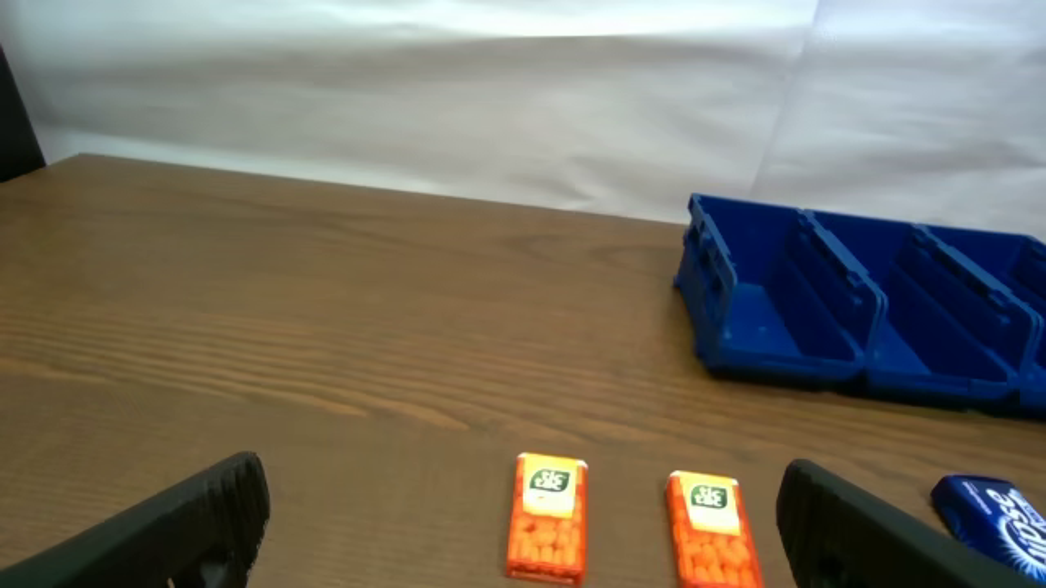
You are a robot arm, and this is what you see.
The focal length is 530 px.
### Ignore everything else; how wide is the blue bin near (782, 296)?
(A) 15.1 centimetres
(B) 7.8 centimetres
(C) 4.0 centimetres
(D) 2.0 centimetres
(A)

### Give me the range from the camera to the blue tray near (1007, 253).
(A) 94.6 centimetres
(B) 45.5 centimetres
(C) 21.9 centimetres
(B)

